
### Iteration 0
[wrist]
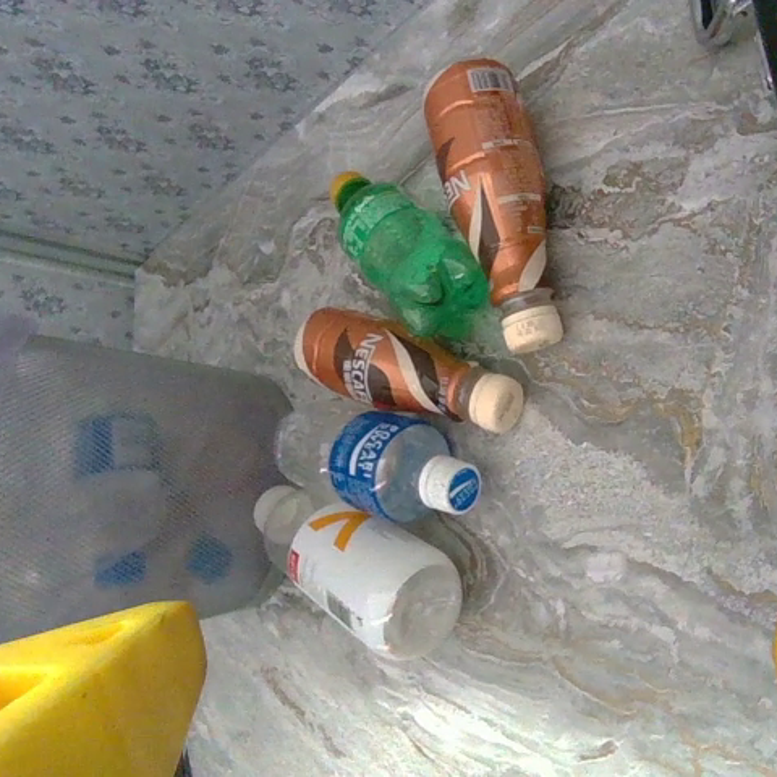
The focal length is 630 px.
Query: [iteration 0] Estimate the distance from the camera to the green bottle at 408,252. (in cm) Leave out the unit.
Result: 37.5

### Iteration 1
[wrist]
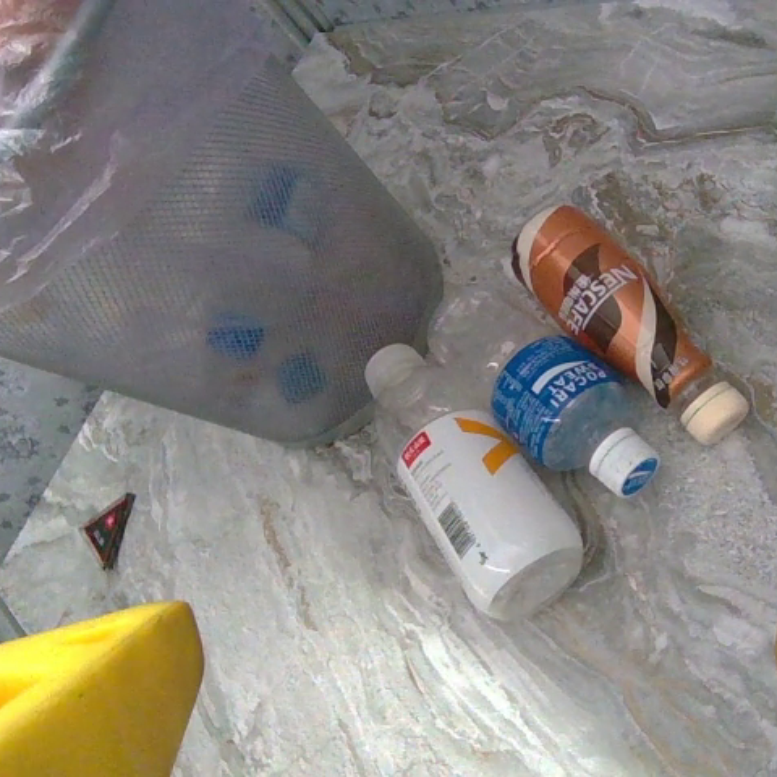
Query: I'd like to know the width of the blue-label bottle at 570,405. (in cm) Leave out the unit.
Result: 6.3
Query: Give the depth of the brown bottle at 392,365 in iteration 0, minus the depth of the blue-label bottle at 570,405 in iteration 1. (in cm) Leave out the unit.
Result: 5.9
